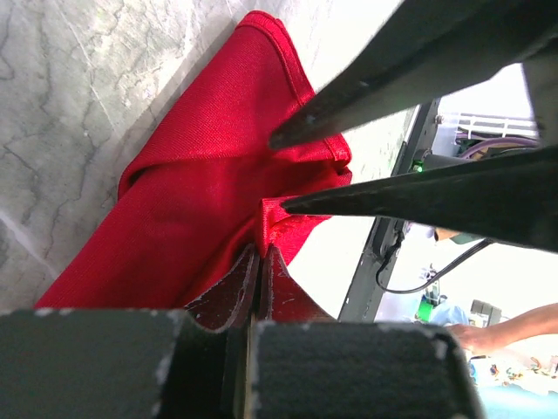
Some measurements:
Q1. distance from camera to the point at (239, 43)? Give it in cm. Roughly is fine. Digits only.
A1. 12

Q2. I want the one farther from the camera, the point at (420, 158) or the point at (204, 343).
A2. point at (420, 158)

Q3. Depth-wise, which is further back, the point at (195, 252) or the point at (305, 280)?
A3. point at (305, 280)

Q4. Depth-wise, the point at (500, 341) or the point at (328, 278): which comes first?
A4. point at (328, 278)

